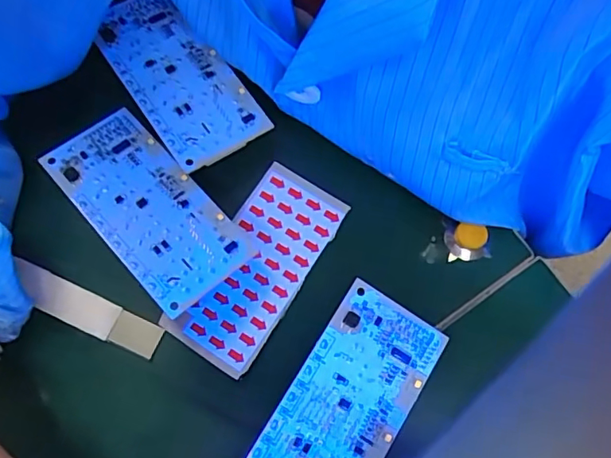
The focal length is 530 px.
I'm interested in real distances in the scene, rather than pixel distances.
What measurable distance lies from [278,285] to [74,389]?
0.118m

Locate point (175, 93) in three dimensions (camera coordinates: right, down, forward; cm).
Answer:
(-7.1, -7.4, 29.4)

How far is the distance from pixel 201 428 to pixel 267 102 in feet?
0.585

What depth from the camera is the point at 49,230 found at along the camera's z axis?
0.302m

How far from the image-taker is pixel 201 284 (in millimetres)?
263

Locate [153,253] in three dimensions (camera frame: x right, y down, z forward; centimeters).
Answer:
(-7.6, 1.2, 26.7)

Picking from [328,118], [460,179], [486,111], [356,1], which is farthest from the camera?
[328,118]

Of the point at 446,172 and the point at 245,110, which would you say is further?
the point at 245,110

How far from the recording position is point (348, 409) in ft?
0.821

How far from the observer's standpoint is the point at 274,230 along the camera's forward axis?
0.294 metres

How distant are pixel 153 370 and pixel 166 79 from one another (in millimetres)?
157

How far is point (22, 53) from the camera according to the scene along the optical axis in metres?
0.251

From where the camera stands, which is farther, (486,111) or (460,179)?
(460,179)

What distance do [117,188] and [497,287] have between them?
20.8 centimetres

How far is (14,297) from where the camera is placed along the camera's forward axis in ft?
0.761

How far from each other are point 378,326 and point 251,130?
0.124 metres

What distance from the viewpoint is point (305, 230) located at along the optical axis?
0.963ft

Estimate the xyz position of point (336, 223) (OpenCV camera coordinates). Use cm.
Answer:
(1.7, -0.3, 29.4)

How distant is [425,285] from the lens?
0.290 metres

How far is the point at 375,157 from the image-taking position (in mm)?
265

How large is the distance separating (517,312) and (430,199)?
0.265 feet

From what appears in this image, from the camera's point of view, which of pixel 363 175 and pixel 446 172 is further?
pixel 363 175

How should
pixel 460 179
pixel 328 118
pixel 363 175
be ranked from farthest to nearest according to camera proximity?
1. pixel 363 175
2. pixel 328 118
3. pixel 460 179
